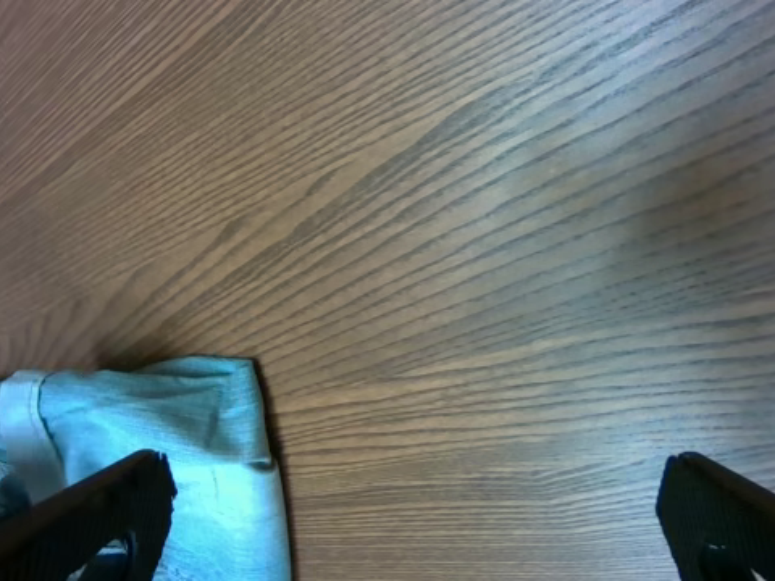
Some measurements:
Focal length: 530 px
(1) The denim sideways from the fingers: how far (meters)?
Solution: 0.255 left
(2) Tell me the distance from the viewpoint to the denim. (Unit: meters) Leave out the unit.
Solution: 0.346
